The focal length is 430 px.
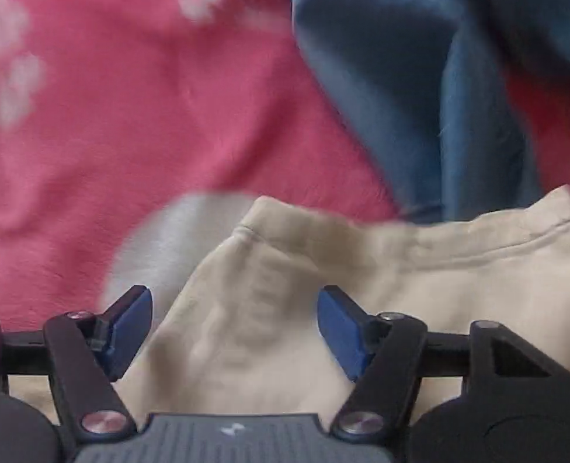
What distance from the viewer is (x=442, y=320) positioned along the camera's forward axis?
152mm

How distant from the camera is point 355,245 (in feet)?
0.53

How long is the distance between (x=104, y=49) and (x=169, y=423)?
0.21 m

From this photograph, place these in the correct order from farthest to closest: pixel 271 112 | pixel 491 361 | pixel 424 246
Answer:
pixel 271 112
pixel 424 246
pixel 491 361

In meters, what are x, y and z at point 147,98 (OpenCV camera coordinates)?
(-0.068, -0.066, 0.203)

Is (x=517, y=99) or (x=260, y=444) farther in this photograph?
(x=517, y=99)

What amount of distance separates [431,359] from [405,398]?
2.3cm

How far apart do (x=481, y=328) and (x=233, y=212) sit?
0.12 m

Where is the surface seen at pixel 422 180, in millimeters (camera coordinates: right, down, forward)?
(62, -22, 187)

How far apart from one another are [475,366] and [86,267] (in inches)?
6.41

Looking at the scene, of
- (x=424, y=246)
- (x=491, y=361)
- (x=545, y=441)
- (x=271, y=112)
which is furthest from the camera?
(x=271, y=112)

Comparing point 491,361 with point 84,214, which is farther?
point 84,214

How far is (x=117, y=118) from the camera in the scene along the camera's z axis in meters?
0.20

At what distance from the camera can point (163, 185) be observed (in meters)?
0.19

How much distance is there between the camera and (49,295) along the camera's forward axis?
0.17m

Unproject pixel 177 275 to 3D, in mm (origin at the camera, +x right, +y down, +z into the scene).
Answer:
(-45, 19, 178)

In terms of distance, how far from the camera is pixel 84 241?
0.18 metres

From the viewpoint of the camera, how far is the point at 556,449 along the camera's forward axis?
0.171 feet

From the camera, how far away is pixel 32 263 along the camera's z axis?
0.585 ft

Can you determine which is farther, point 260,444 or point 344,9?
point 344,9

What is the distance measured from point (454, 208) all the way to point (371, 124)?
5.4 cm

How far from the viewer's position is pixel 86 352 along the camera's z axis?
7.6 cm

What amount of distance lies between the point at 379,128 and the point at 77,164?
0.14 meters
